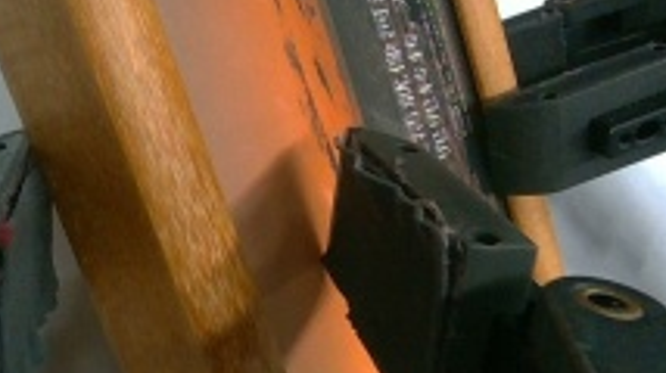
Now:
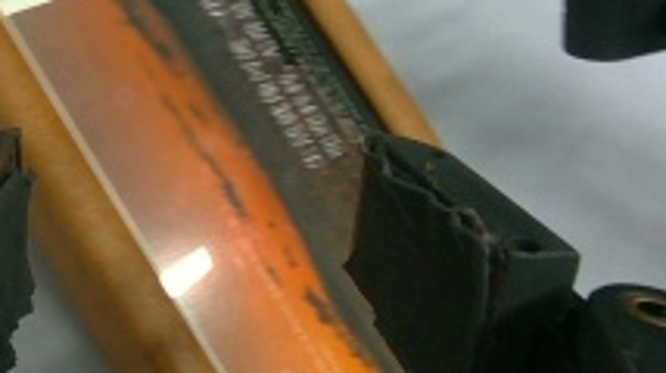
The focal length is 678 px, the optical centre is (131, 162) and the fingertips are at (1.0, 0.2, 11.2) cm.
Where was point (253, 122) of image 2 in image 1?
[376, 101]
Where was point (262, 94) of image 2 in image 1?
[388, 59]
